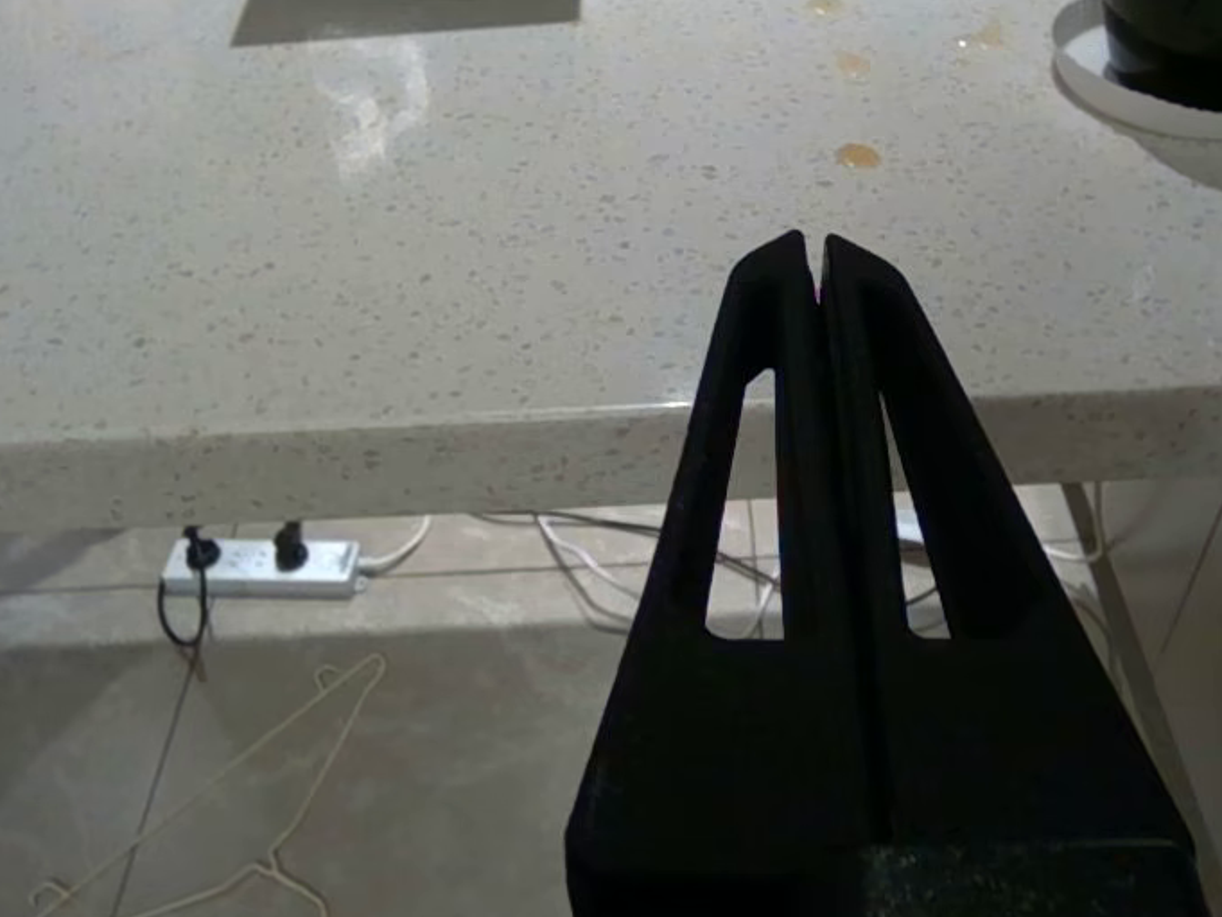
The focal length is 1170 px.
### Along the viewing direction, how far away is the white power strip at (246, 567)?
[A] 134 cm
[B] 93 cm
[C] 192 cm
[A] 134 cm

